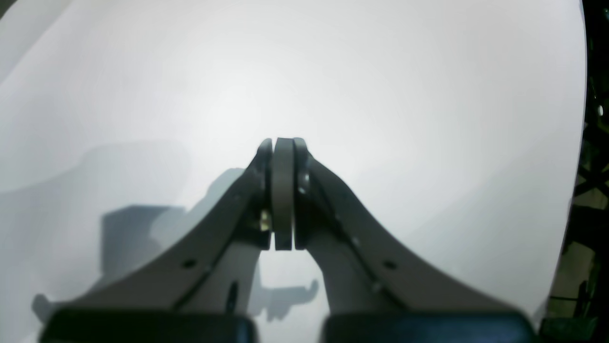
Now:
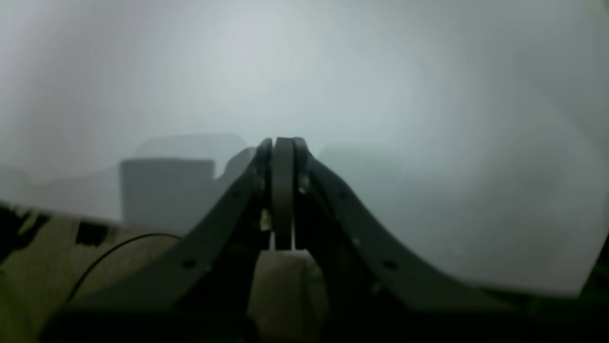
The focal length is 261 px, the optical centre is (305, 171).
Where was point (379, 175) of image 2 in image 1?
out of view
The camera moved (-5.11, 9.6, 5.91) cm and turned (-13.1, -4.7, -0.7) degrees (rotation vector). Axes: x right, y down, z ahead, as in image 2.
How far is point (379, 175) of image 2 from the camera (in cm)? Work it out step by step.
Match in image 1: out of view, so can't triangulate
Depth by eye ≈ 16.2 cm
